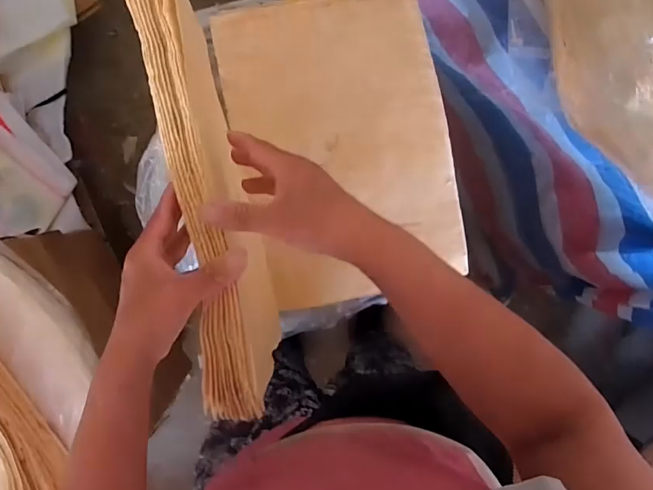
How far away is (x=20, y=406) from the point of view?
54.4 cm

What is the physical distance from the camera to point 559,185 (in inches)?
32.48

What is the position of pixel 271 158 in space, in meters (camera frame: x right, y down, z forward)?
(-0.042, -0.067, 0.367)

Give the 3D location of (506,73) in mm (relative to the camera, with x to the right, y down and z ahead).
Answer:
(288, -264, 686)

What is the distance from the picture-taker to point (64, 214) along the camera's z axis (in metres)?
1.00

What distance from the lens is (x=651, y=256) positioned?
0.69 m

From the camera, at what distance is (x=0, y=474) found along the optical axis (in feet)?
1.52

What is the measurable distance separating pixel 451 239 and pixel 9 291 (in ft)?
2.01

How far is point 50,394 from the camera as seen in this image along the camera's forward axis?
0.57 metres

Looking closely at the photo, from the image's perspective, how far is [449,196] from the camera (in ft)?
2.12

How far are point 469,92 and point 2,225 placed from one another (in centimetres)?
111.6

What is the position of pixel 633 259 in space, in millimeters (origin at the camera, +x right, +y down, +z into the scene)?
(540, 24, 719)

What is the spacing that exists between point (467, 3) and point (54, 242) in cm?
81.7

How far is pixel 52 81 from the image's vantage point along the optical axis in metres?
0.99

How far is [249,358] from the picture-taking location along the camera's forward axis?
364 millimetres
